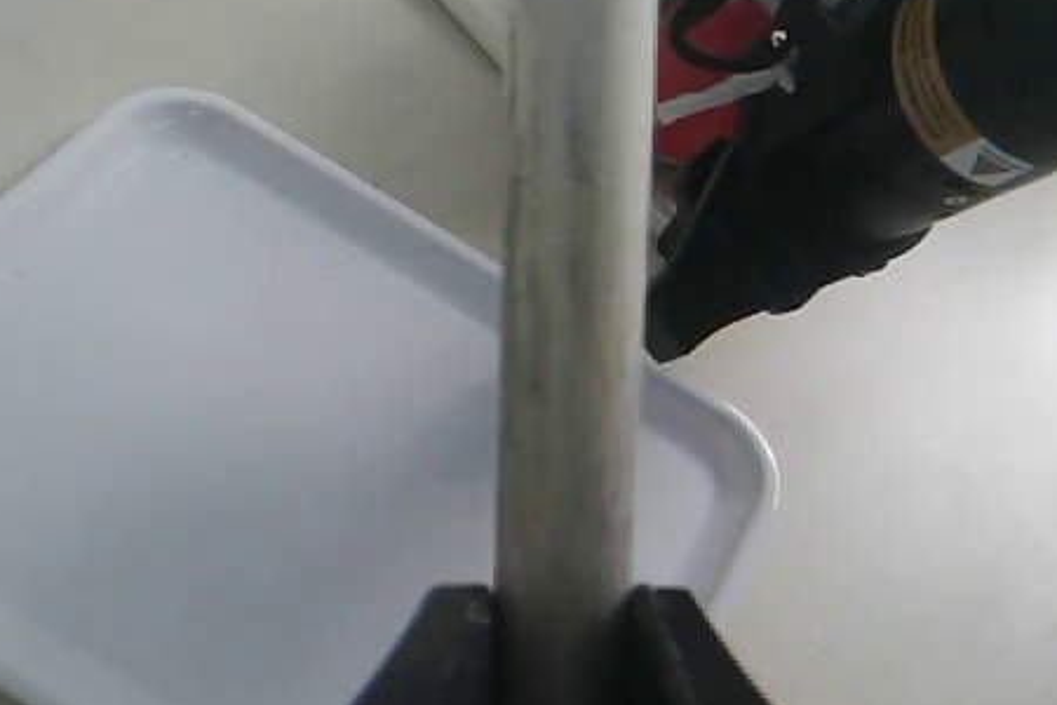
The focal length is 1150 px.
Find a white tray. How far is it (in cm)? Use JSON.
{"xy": [153, 450], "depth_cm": 34.6}
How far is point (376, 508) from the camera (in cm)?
35.4
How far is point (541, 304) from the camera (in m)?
0.11
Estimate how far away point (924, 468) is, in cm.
41.4
